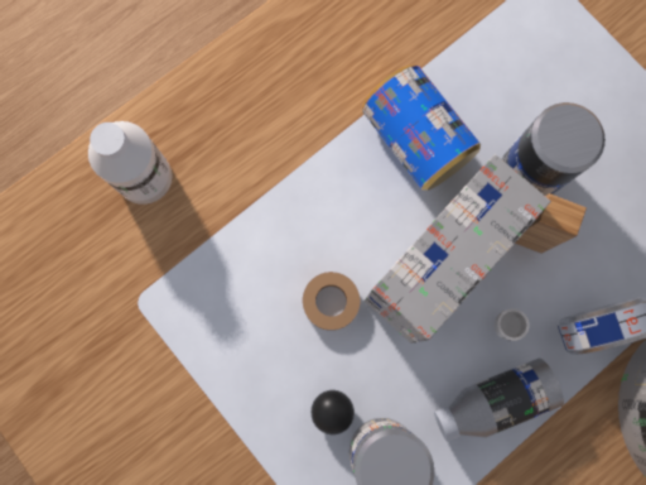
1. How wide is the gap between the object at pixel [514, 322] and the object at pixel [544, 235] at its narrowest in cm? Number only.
7
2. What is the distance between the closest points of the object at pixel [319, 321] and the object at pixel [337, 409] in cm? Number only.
6
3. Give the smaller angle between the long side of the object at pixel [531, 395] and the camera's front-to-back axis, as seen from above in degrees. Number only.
68
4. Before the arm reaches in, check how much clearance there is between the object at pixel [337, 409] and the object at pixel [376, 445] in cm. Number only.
1
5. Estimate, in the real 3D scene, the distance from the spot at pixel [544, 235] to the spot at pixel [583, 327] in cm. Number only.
9
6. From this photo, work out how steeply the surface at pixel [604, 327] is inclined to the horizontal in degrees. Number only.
24
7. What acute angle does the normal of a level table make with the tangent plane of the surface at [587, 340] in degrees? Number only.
40
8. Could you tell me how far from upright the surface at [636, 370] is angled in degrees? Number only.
4
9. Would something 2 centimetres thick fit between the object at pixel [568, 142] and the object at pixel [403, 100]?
yes
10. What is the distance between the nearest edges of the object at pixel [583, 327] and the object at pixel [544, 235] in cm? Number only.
7
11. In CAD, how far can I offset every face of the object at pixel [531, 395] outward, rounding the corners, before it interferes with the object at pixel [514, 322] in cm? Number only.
2
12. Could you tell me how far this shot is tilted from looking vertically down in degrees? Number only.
10
